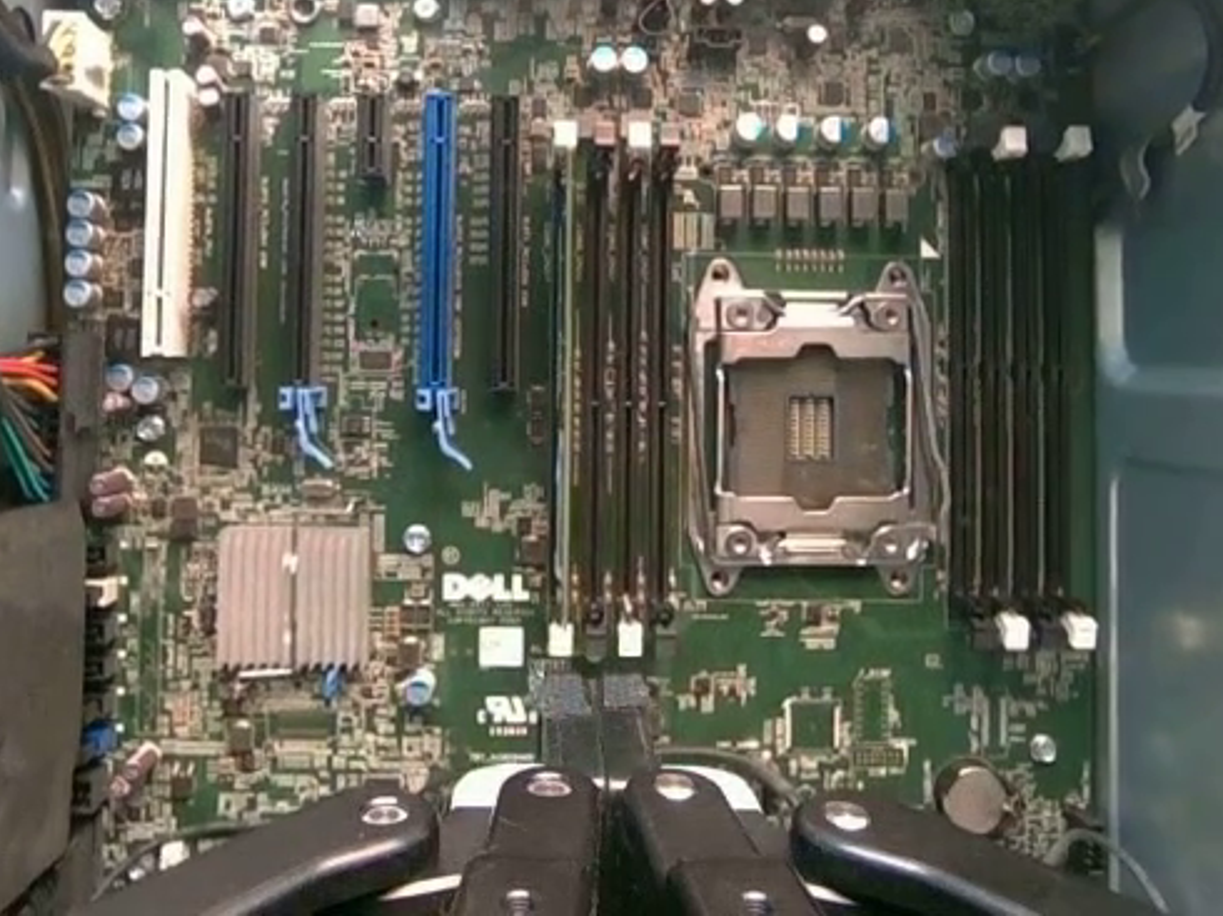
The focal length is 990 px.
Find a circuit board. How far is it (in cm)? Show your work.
Position in the image: (383, 448)
Endpoints: (110, 393), (1086, 377)
Size in pixels = √((1086 − 110)² + (393 − 377)²) = 976 px
Physical size ≈ 30.7 cm
Distance = focal length × physical size / size in pixels = 990 × 30.7 / 976 = 31.1 cm
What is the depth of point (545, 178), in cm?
31.3
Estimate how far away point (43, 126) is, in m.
0.30
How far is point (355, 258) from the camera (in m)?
0.31
